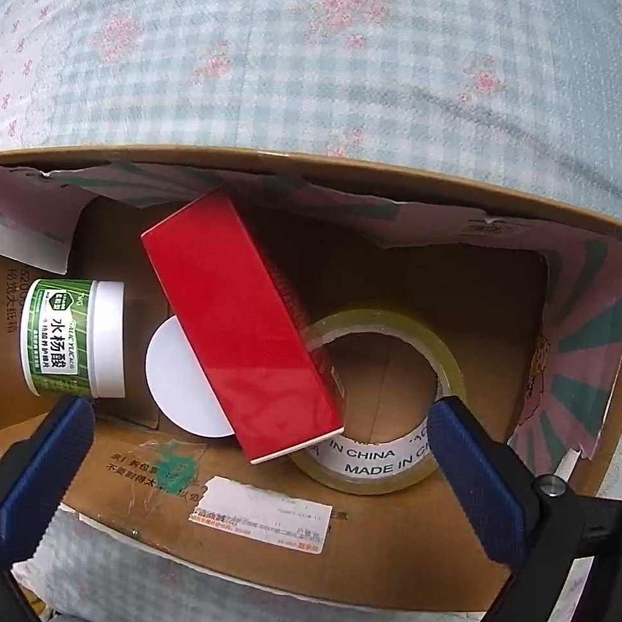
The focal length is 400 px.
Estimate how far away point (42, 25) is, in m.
0.27
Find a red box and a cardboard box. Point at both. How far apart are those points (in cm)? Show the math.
Red box: pixel (240, 316), depth ≈ 14.7 cm
Cardboard box: pixel (405, 550), depth ≈ 14.8 cm
Gap in the image plane ≈ 13.6 cm
Depth gap = 14.8 - 14.7 = 0.1 cm
Total distance = √(gap in the image plane² + depth gap²) = √(13.6² + 0.1²) = 13.6 cm
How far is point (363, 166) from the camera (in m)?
0.11
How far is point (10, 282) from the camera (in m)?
0.21
